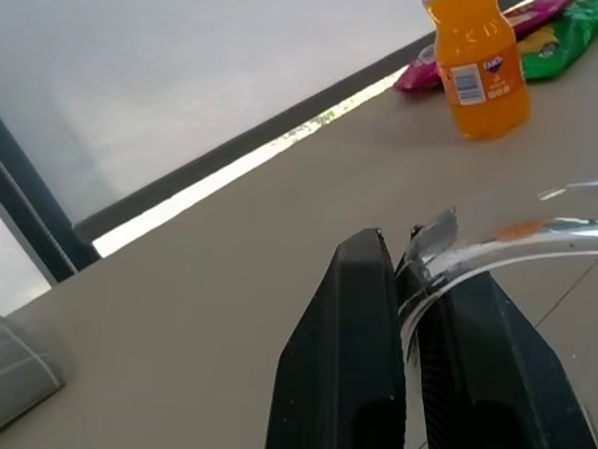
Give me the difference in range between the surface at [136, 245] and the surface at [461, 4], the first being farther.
14.1 centimetres
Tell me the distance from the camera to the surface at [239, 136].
71.9 centimetres
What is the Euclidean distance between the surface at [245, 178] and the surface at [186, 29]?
23.9 centimetres
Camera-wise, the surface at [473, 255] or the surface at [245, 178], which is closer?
the surface at [473, 255]
